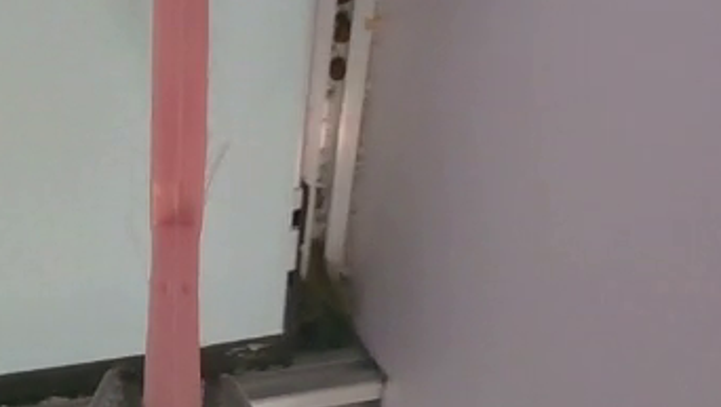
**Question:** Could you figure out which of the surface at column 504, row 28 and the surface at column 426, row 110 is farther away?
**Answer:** surface at column 426, row 110

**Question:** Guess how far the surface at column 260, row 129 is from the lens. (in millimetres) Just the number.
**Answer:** 342

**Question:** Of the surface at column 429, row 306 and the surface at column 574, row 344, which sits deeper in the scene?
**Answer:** surface at column 429, row 306

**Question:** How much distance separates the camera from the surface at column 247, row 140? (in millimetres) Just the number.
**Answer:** 341

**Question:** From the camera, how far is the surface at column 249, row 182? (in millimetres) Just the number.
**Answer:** 349

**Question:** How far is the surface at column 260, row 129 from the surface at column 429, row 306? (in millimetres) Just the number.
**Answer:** 105

